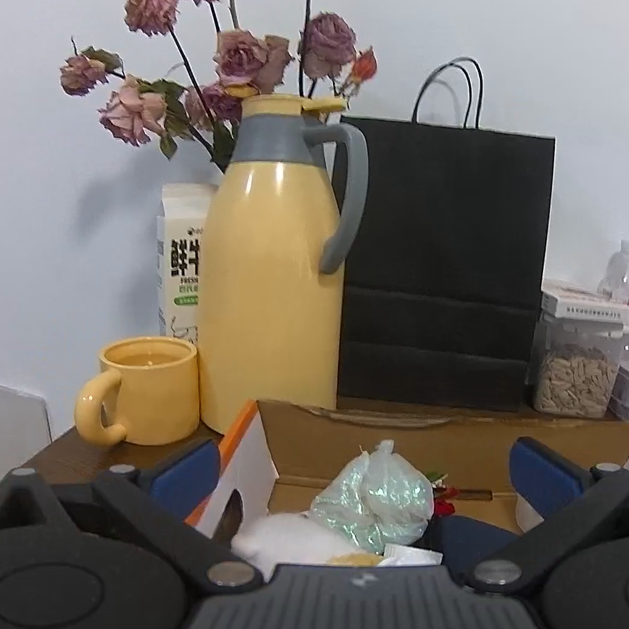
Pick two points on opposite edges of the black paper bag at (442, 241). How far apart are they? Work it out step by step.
Actual size: about 32.7 cm
Opposite edges: (430, 405), (451, 126)
Size in the image = sqrt((451 - 430)^2 + (405 - 126)^2) = 280 px
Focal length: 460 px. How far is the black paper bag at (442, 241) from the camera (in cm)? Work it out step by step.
Distance from the camera = focal length * actual size / size in the image = 460 * 32.7 / 280 = 53.7 cm
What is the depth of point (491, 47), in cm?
53.7
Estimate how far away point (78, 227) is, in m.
0.64
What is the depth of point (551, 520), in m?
0.07
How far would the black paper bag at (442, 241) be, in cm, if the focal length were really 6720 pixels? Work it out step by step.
Distance from the camera = focal length * actual size / size in the image = 6720 * 32.7 / 280 = 784.8 cm
